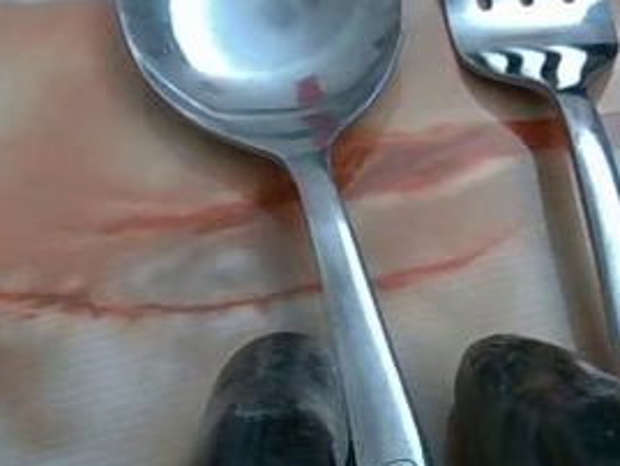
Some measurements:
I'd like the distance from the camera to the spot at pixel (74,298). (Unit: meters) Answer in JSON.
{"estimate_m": 0.122}
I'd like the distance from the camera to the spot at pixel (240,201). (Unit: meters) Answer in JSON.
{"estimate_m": 0.130}
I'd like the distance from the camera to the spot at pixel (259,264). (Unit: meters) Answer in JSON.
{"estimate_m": 0.123}
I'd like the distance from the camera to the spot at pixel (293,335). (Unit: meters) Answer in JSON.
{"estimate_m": 0.112}
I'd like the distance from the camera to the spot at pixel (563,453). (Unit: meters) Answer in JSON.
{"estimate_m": 0.080}
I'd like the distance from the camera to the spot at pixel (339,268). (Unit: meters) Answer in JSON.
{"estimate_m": 0.116}
